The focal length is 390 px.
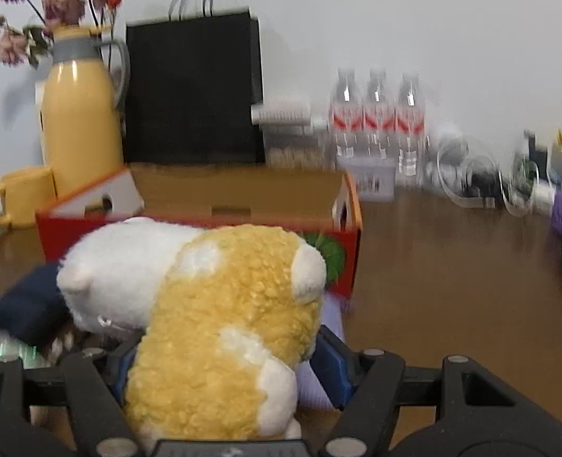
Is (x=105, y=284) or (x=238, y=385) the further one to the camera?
(x=105, y=284)

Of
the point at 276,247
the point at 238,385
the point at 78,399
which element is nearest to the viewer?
the point at 78,399

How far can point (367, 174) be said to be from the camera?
25.77 inches

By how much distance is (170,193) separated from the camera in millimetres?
568

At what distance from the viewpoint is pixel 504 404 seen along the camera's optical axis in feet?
0.231

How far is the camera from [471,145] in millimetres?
716

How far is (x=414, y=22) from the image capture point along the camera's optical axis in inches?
26.47

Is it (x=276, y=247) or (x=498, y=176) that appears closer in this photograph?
(x=276, y=247)

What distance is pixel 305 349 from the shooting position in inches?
4.35

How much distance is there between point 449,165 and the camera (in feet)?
2.328

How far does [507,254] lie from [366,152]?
0.356m

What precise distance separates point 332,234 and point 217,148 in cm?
42.3

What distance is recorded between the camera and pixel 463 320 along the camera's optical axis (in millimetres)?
312

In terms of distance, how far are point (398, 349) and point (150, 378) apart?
0.234m

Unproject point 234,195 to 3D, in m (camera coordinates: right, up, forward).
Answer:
(-0.066, 0.047, 0.558)

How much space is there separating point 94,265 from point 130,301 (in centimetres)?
2.1

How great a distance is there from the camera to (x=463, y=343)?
282mm

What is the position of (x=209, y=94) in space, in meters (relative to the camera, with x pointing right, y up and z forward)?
(-0.123, 0.240, 0.660)

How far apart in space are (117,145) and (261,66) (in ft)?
1.077

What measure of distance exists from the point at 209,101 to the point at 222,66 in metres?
0.067

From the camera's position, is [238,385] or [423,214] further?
[423,214]

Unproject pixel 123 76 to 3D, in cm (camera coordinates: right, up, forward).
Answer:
(-24.8, 25.0, 56.1)

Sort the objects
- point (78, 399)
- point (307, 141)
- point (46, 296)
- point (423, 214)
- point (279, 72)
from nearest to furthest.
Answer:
point (78, 399) → point (46, 296) → point (423, 214) → point (307, 141) → point (279, 72)
